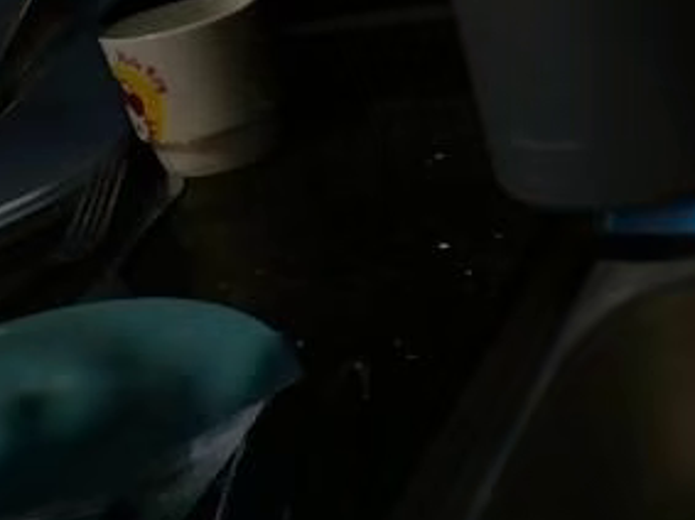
Q: am i right that point [494, 15] is further from camera than point [271, 354]
Answer yes or no.
A: Yes
Q: Range to point [214, 339]? Roughly is fine.
A: About 348 mm
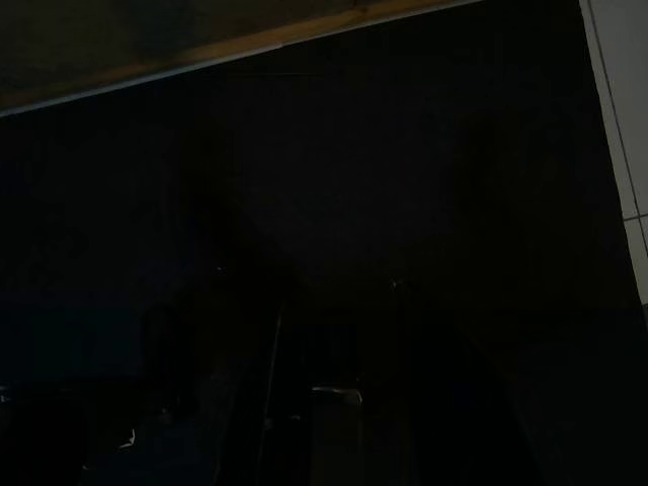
Q: Range to point [144, 145]? Roughly is fine.
A: About 683 mm
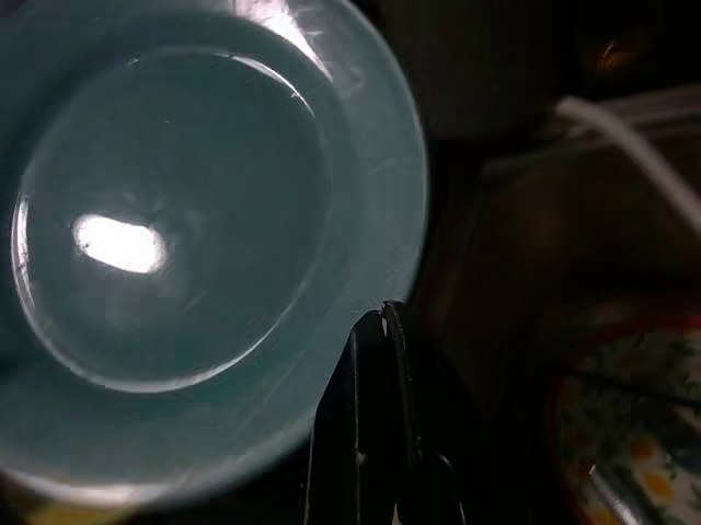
Q: Range to point [314, 307]? Roughly is fine.
A: About 142 mm
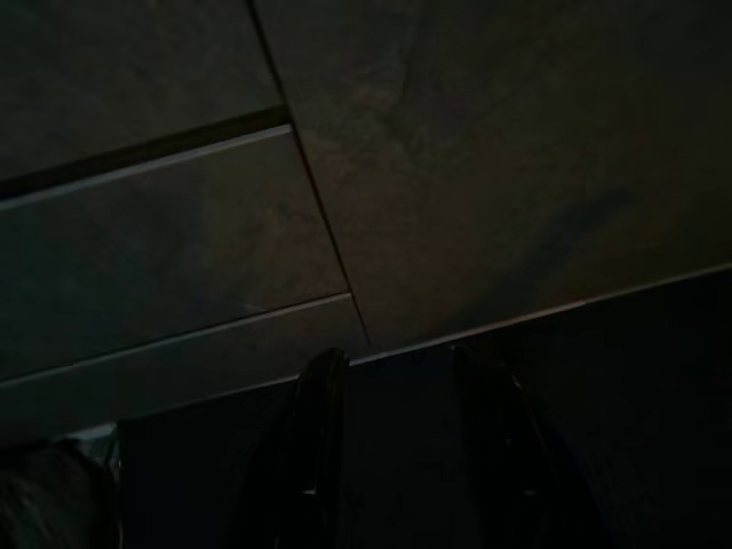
Q: Range to point [103, 158]? Roughly is fine.
A: About 254 mm
